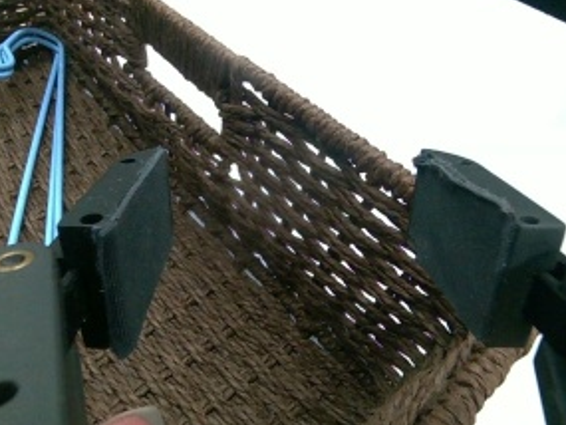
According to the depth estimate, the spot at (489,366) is 4 inches from the camera.
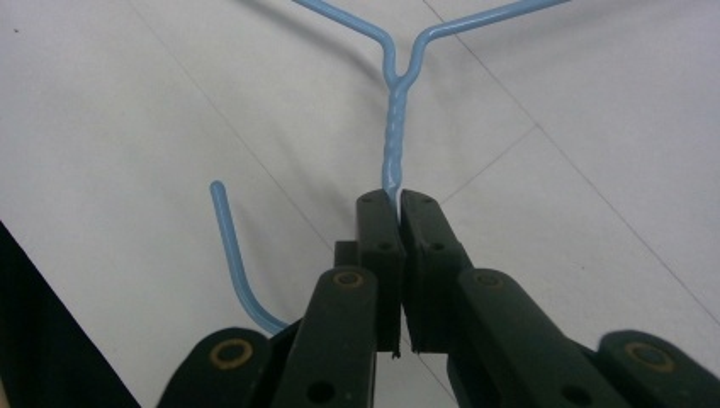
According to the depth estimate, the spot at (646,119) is 5 inches from the camera.
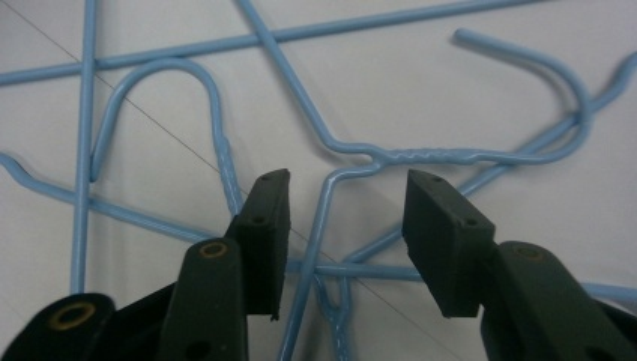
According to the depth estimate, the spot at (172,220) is 5 inches from the camera.
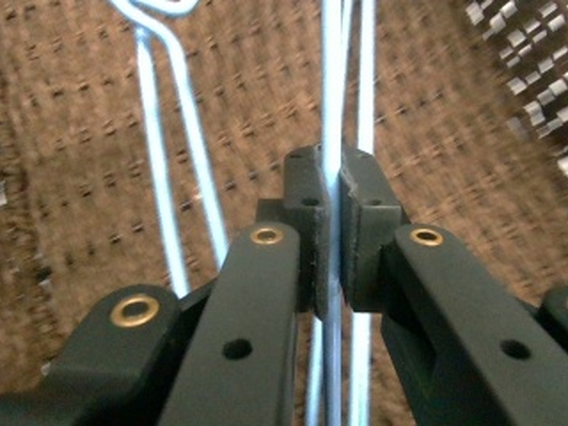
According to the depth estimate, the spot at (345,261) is 4 inches from the camera.
